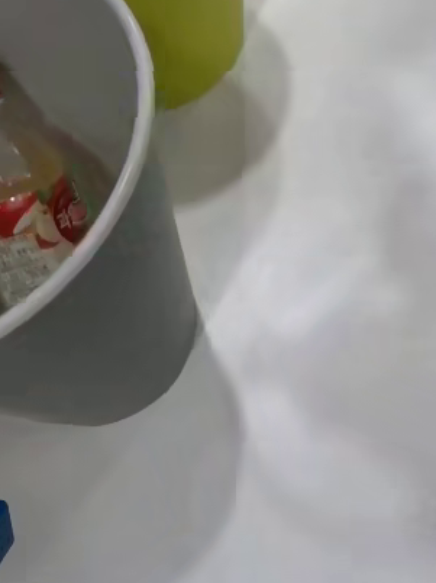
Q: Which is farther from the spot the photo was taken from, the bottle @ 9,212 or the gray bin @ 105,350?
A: bottle
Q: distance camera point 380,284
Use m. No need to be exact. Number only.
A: 0.42
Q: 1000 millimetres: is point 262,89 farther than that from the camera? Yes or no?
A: no
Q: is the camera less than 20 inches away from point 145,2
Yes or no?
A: yes
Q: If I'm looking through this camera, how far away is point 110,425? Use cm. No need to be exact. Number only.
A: 41
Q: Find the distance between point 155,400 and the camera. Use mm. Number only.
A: 410
